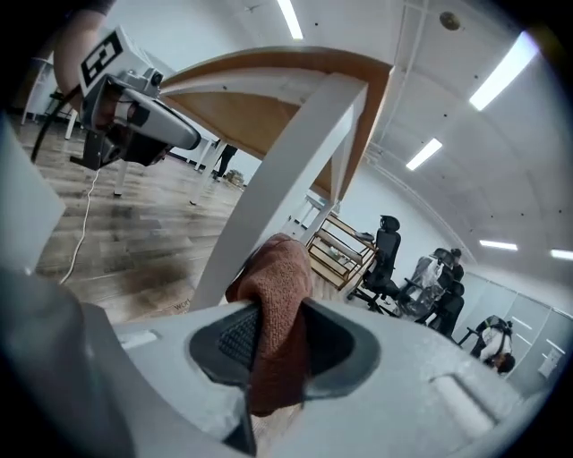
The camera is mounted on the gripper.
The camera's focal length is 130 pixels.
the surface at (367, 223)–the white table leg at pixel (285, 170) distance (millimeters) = 4205
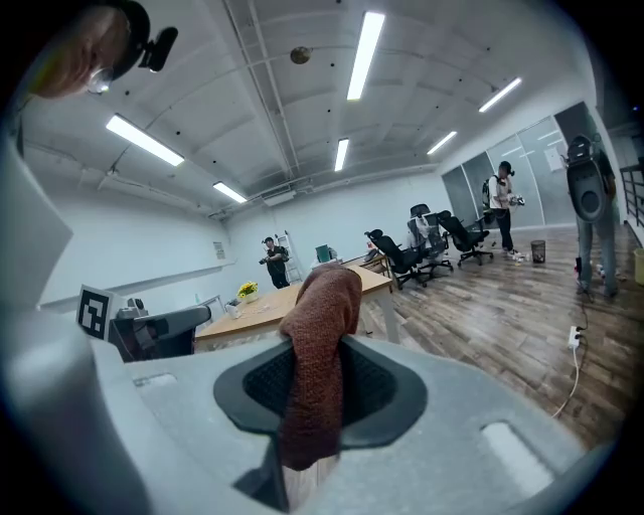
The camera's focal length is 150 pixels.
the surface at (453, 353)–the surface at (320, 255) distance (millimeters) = 2153
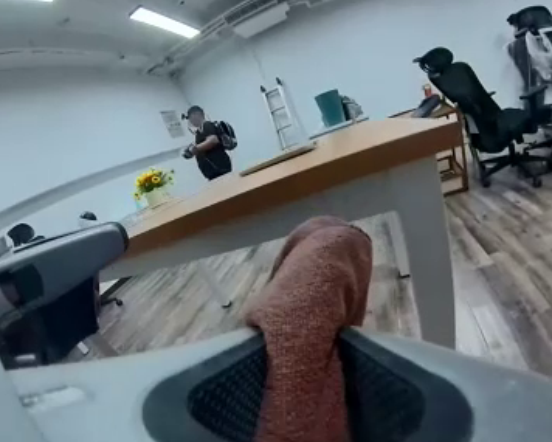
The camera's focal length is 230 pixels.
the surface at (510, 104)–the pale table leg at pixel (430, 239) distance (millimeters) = 4776
